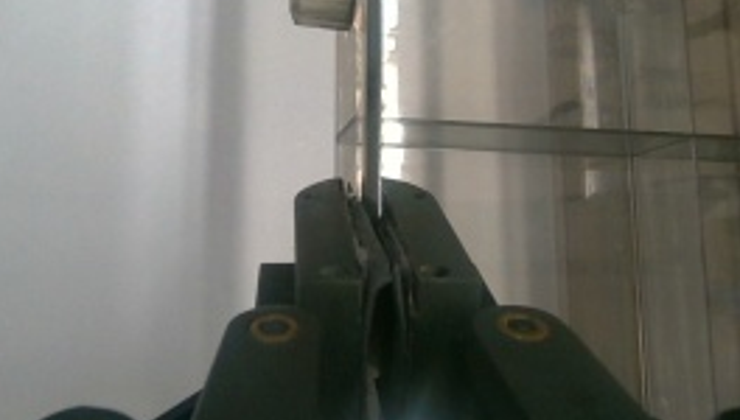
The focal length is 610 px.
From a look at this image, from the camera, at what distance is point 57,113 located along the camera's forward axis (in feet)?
0.56

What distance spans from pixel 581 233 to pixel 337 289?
15.1 centimetres

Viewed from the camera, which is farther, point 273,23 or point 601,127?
point 601,127

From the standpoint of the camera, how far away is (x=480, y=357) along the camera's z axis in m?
0.07

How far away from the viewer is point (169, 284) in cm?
17.5

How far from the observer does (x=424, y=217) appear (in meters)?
0.10

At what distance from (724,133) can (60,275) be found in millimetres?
225

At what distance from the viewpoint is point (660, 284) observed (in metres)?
0.21

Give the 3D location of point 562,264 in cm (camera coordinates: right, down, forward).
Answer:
(6.2, 1.8, 20.9)

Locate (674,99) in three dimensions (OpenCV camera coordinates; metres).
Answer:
(0.105, -0.039, 0.223)

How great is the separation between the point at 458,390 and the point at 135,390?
0.12m

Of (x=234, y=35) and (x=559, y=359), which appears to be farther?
(x=234, y=35)

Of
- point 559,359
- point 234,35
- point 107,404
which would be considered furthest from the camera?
point 234,35

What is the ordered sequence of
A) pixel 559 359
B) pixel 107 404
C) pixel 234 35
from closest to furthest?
pixel 559 359 → pixel 107 404 → pixel 234 35

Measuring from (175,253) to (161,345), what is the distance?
0.03 metres

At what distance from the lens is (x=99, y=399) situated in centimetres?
16.6

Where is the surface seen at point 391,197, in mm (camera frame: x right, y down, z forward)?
(3, -2, 108)

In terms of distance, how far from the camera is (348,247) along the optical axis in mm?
88

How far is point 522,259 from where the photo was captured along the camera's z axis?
0.678 feet

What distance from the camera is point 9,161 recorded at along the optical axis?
0.542 feet

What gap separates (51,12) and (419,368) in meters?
0.16

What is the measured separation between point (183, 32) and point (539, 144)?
0.401ft
